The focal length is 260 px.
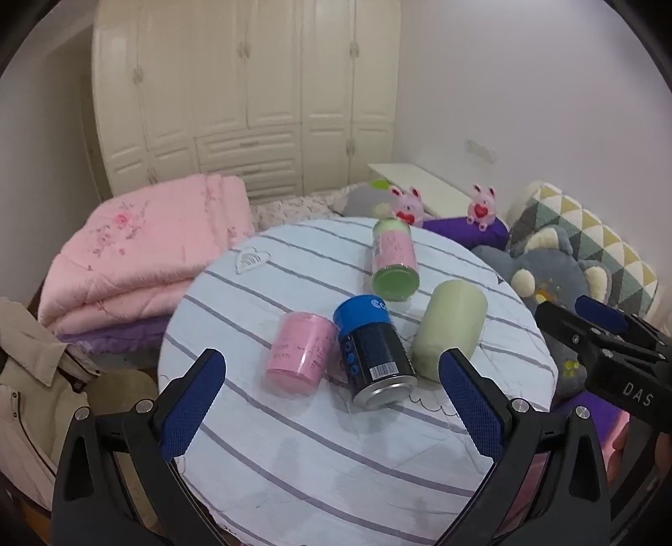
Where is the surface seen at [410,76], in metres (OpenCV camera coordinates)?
(0.598, -1.513, 1.449)

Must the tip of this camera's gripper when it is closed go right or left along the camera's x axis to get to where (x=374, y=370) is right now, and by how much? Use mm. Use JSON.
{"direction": "right", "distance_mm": 38}

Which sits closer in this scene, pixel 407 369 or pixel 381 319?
pixel 407 369

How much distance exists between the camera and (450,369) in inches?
3.85

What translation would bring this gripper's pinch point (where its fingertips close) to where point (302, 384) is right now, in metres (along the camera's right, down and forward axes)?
(-0.026, 0.066, 0.096)

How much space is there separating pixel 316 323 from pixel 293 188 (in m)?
1.897

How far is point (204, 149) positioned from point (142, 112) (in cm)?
60.6

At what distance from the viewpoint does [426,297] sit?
362mm

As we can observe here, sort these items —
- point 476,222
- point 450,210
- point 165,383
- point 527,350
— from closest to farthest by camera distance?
point 165,383
point 527,350
point 476,222
point 450,210

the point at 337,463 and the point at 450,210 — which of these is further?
the point at 450,210

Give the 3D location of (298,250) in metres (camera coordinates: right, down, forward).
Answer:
(-0.055, -0.046, 0.442)

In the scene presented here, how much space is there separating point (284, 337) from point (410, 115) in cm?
200.0

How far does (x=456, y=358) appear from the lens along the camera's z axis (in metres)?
0.096

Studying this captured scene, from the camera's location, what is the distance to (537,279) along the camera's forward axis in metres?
0.626

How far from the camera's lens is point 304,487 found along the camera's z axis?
17.1 centimetres

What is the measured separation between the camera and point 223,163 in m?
1.660

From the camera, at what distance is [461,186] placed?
1369 millimetres

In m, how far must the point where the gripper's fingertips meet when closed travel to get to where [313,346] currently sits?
0.113

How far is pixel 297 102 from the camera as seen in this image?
1.546m

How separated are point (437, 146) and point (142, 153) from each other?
2.095 metres

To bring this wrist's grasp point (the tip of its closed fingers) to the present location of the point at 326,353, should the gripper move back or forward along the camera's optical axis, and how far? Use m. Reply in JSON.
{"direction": "forward", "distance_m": 0.115}

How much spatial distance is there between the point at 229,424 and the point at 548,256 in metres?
0.924

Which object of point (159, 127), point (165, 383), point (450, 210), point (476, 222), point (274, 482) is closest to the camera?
point (274, 482)

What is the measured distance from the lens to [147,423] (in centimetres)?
5.3

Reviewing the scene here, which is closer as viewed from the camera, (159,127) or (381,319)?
(381,319)

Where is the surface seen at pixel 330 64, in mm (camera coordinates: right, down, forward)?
(-3, -1535, 1405)

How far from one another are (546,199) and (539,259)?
0.296 meters
